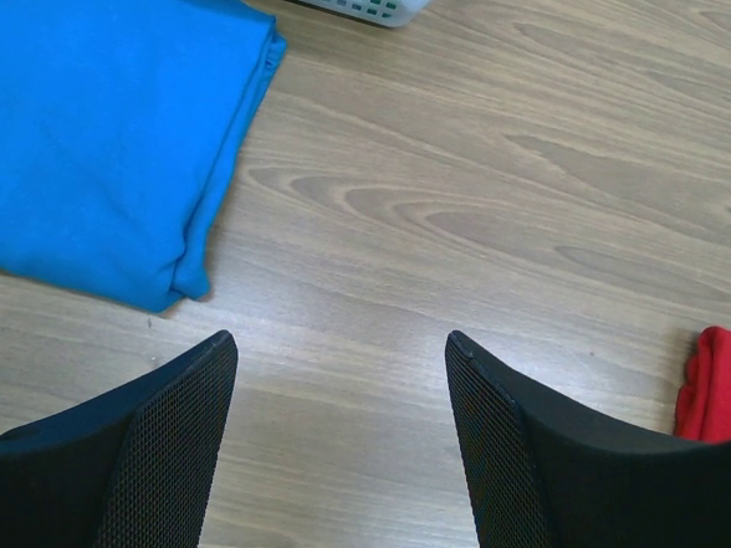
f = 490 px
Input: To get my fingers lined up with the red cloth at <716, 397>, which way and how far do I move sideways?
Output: Right 24.3 centimeters.
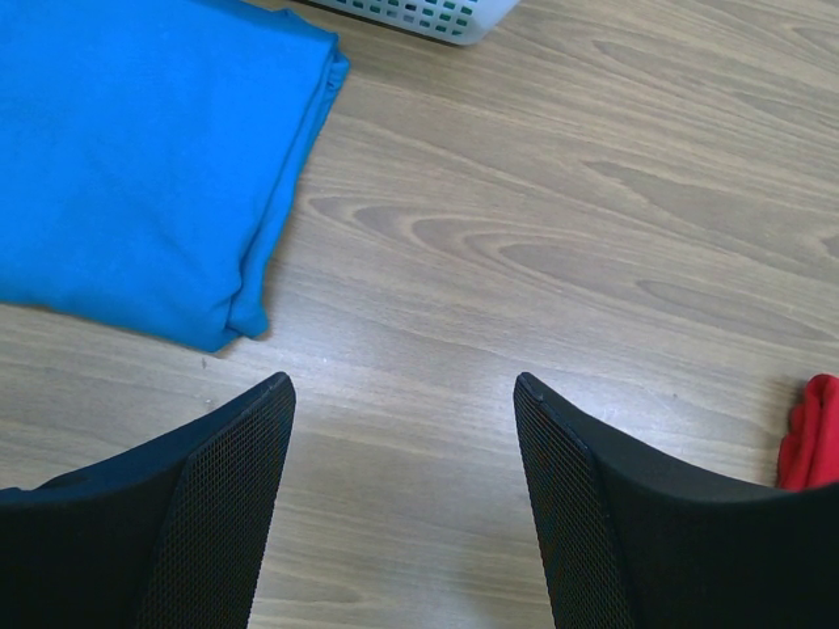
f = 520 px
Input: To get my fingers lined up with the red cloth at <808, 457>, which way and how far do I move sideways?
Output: Right 24.4 centimeters.
